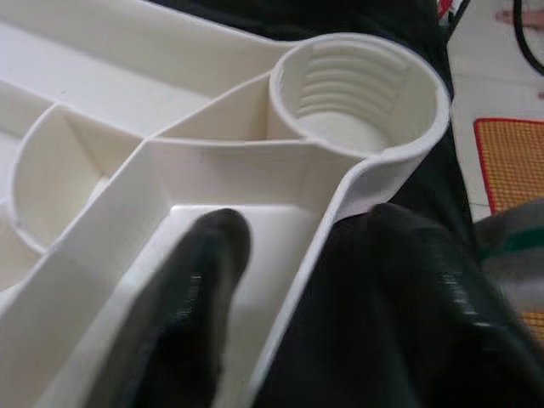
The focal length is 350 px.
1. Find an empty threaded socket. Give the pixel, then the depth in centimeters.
<357, 94>, 14 centimeters
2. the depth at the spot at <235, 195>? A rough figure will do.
12 centimeters
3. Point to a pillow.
not in frame
